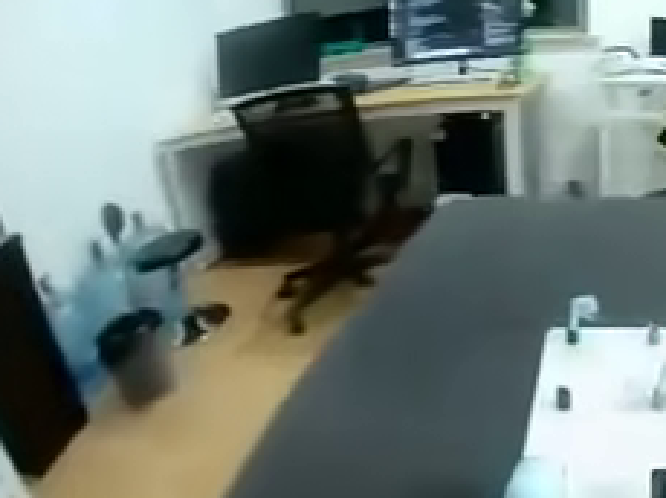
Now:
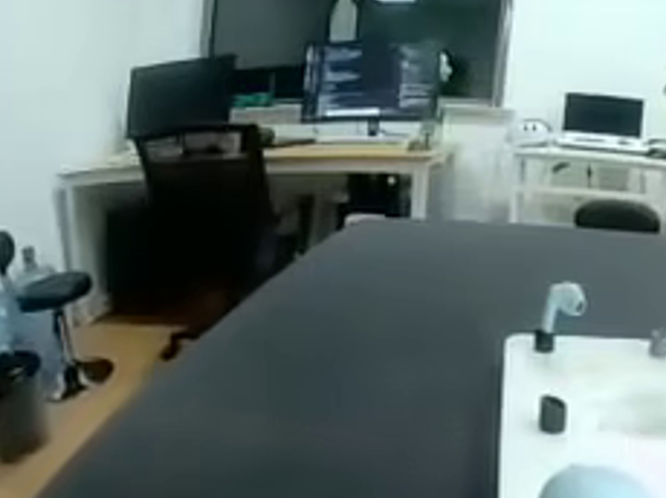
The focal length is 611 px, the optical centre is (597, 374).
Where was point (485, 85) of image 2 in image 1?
[570, 13]
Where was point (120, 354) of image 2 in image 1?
[235, 297]
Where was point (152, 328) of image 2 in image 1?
[265, 269]
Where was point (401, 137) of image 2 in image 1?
[490, 73]
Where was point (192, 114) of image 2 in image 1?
[281, 73]
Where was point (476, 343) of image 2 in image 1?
[529, 332]
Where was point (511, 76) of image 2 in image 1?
[593, 5]
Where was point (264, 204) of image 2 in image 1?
[363, 153]
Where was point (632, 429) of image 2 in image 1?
[617, 406]
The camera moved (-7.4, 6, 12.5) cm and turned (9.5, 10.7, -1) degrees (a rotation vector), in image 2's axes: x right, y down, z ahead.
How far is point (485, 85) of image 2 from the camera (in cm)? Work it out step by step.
Match in image 1: (570, 13)
Lens distortion: too large to triangulate
Depth by eye ≈ 244.3 cm
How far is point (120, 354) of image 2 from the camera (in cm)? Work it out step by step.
Match in image 1: (235, 297)
Lens distortion: too large to triangulate
Depth by eye ≈ 173.9 cm
